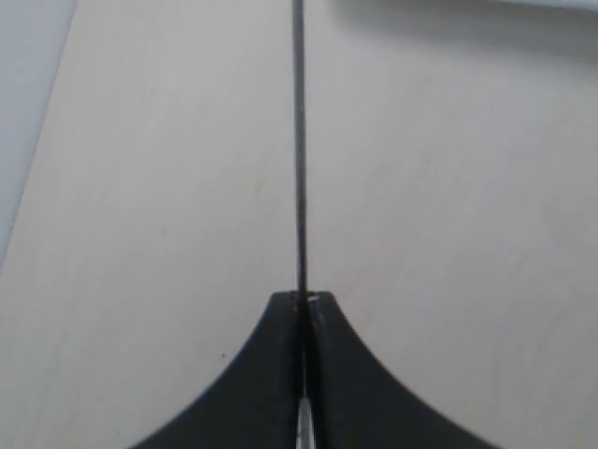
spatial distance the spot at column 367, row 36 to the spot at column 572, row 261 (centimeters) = 12.2
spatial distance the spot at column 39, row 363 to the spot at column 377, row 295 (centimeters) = 26.0
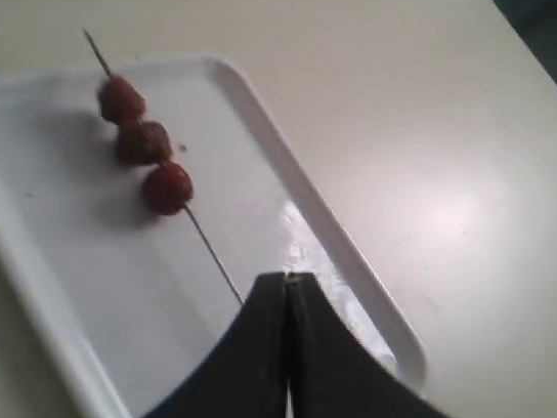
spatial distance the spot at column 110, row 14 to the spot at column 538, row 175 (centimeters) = 47.2
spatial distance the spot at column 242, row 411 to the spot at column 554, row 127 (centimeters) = 71.0
